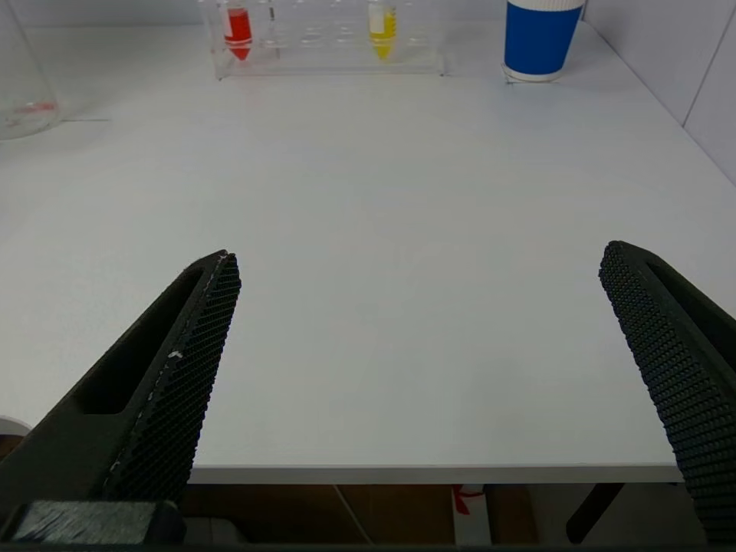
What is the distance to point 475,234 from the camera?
12.80 inches

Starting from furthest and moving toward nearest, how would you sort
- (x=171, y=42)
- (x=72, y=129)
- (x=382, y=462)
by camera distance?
(x=171, y=42)
(x=72, y=129)
(x=382, y=462)

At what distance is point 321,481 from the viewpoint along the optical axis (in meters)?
0.221

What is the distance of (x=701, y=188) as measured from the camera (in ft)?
1.170

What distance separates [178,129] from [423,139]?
0.705 ft

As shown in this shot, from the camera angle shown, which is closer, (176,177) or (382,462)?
(382,462)

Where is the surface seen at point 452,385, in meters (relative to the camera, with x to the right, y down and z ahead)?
(0.042, 0.054, 0.243)

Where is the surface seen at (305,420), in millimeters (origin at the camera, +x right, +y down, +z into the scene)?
(-29, 67, 232)

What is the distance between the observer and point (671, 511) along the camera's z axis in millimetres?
526

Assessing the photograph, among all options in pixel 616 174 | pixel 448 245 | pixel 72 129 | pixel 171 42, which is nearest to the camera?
pixel 448 245

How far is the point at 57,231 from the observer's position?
13.53 inches

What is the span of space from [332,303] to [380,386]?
0.063 metres

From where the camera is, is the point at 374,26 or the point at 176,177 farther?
the point at 374,26

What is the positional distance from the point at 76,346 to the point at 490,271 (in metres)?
0.235

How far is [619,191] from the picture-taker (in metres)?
0.356

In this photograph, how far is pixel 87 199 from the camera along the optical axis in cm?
37.0

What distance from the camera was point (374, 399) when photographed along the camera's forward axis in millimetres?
239

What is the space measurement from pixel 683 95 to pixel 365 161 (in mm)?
283

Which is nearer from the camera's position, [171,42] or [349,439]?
[349,439]

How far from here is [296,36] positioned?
593 millimetres

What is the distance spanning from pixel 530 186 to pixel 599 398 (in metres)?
0.180

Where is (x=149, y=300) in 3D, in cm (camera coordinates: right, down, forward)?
(-12.7, 1.5, 29.2)

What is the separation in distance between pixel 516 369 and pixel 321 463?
0.106 metres
